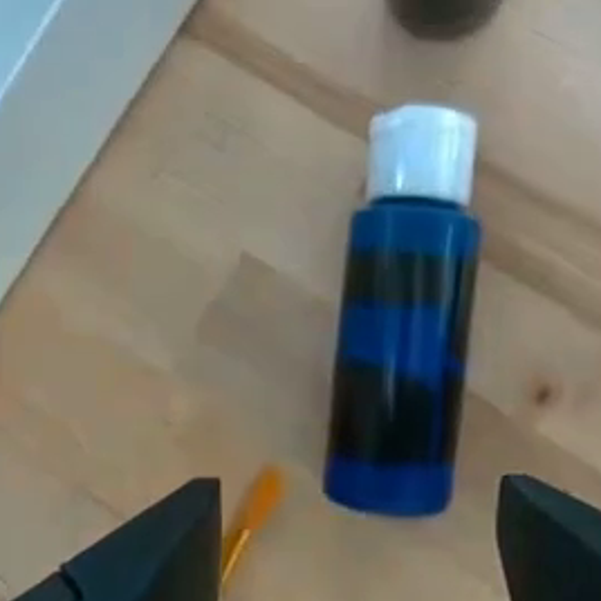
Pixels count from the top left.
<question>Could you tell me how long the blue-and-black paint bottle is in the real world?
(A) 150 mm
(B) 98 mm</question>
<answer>(B) 98 mm</answer>
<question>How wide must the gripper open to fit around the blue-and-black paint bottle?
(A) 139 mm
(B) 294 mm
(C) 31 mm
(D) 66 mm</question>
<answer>(C) 31 mm</answer>
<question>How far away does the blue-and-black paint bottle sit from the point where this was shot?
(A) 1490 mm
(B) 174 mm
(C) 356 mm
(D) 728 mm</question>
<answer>(B) 174 mm</answer>
